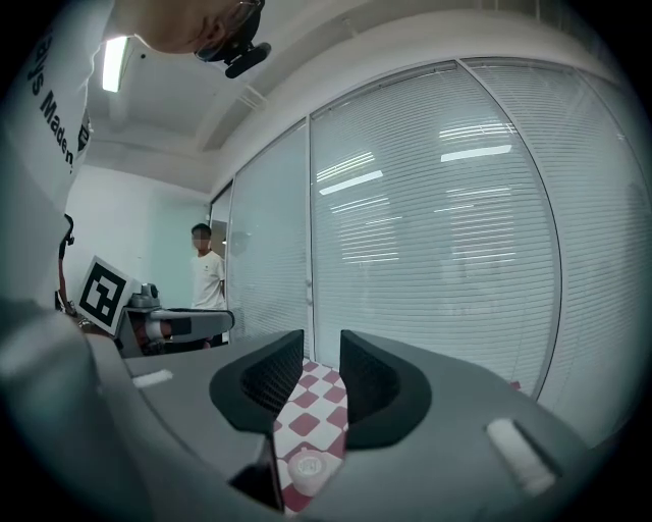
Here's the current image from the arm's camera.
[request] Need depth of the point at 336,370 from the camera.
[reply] around 691 mm
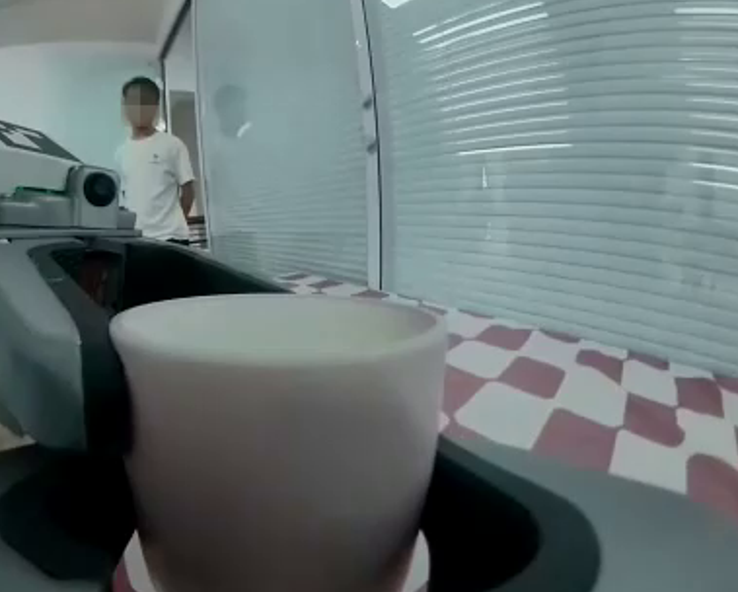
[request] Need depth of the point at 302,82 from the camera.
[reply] around 736 mm
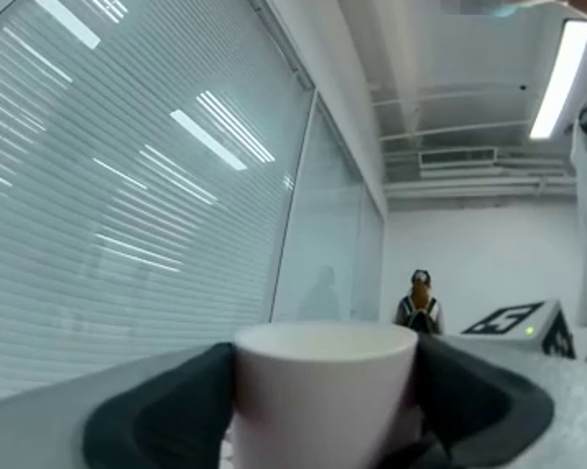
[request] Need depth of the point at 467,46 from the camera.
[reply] around 1765 mm
